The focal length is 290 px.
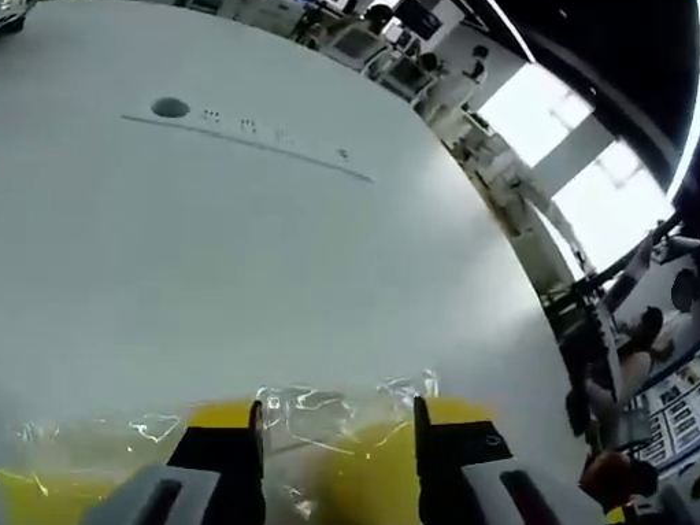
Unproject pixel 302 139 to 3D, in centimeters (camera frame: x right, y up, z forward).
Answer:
(-5.6, 14.6, 31.8)

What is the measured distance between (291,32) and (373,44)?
3.045ft

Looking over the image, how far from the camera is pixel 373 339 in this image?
8.33 inches

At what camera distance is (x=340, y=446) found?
147mm

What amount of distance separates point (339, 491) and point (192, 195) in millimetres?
219

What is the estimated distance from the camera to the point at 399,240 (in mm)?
312

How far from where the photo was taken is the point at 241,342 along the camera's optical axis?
15.2cm

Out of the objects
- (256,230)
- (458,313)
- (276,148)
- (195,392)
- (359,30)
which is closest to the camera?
(195,392)

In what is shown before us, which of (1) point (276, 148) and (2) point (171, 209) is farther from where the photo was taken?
(1) point (276, 148)

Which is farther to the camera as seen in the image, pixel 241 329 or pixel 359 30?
pixel 359 30

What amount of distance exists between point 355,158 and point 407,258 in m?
0.158

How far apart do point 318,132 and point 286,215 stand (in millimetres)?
180

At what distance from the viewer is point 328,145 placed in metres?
0.344

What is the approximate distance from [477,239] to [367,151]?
0.248m

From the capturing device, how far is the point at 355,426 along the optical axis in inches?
6.33

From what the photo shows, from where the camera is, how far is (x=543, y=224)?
65.83 inches

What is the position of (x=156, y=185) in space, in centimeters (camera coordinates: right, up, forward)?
(-13.8, 5.6, 16.9)

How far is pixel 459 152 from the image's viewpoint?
3956 mm

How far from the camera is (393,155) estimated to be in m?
0.463

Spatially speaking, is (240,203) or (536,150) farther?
(536,150)

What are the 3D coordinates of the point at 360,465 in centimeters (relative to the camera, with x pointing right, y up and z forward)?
(0.8, -12.4, 14.6)

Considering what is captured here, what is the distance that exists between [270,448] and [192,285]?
0.335 feet

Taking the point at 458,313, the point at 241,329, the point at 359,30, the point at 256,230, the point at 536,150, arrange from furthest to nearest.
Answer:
1. the point at 536,150
2. the point at 359,30
3. the point at 458,313
4. the point at 256,230
5. the point at 241,329
